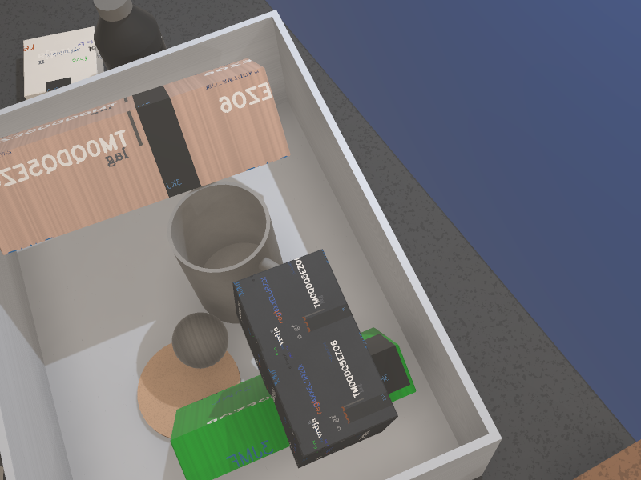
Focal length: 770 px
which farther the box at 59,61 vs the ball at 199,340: box
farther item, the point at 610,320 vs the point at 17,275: point at 610,320
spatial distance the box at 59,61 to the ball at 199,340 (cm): 35.7
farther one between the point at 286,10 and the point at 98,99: point at 286,10
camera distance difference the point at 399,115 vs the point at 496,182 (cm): 20.4
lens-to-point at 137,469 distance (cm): 61.0
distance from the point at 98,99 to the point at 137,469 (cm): 30.9
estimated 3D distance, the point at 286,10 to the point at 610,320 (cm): 93.9
